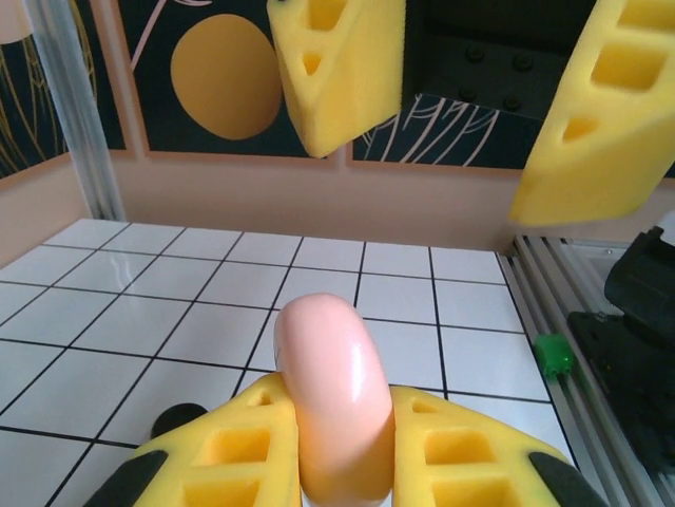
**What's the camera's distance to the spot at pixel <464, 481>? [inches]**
2.3 in

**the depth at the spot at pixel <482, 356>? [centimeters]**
44.5 cm

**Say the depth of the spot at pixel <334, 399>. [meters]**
0.075 m

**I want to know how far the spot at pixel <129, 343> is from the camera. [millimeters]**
454 mm

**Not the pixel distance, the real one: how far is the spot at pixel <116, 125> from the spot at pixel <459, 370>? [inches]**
26.0 in

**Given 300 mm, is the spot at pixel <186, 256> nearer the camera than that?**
no

